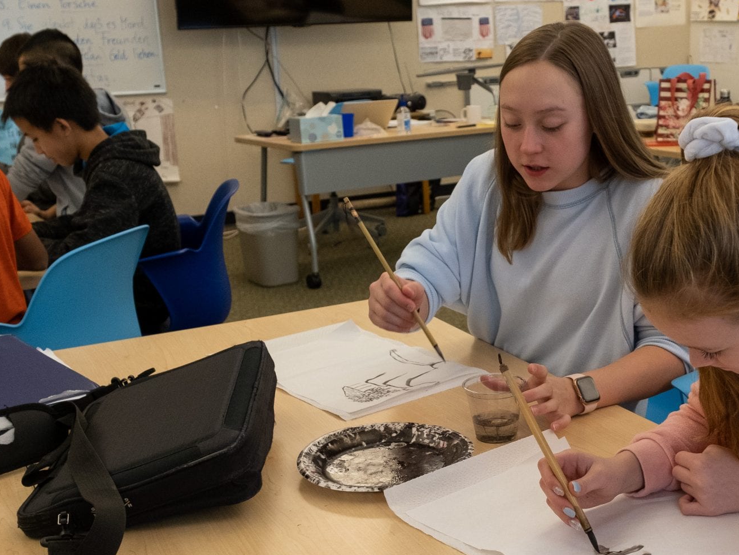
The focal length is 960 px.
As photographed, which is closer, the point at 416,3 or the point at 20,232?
the point at 20,232

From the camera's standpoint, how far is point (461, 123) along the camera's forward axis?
17.2ft

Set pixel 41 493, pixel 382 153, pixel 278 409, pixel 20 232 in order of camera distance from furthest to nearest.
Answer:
pixel 382 153 > pixel 20 232 > pixel 278 409 > pixel 41 493

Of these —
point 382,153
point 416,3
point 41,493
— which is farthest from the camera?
point 416,3

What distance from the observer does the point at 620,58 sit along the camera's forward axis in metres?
7.10

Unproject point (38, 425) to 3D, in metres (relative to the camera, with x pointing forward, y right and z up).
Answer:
(1.25, -0.41, -0.18)

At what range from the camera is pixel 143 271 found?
2889 mm

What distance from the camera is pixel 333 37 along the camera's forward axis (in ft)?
20.4

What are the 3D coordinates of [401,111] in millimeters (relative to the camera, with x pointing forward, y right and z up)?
(5029, 175, 860)

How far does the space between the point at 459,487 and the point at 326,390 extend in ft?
1.29

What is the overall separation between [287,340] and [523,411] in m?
0.79

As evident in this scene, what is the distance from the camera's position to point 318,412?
1.38m

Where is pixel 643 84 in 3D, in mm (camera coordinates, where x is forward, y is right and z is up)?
(5438, 1574, 1109)

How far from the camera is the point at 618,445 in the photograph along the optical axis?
117 centimetres

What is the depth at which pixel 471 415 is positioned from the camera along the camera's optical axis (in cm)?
130

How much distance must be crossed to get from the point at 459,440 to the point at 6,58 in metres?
3.12

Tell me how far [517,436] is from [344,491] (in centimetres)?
26

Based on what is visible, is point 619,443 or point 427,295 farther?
point 427,295

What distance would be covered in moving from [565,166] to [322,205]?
482 centimetres

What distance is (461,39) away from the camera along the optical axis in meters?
6.52

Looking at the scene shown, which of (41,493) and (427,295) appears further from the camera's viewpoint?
(427,295)

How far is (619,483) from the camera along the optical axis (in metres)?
1.01

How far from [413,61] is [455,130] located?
1643mm
